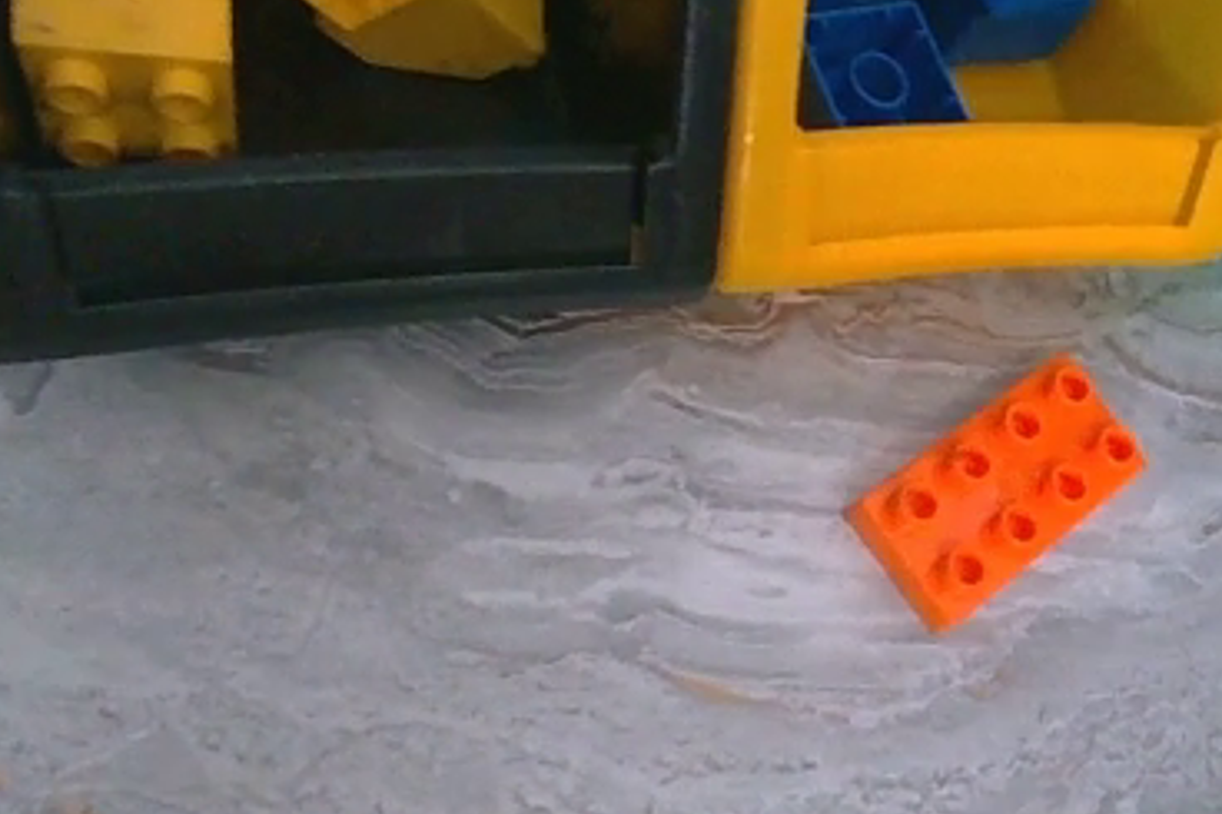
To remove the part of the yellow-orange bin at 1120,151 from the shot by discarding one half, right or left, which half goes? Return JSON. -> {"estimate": "right"}
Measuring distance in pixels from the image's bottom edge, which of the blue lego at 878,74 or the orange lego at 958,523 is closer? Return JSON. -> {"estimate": "the orange lego"}
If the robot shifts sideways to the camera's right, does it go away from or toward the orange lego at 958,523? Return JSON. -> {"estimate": "toward"}
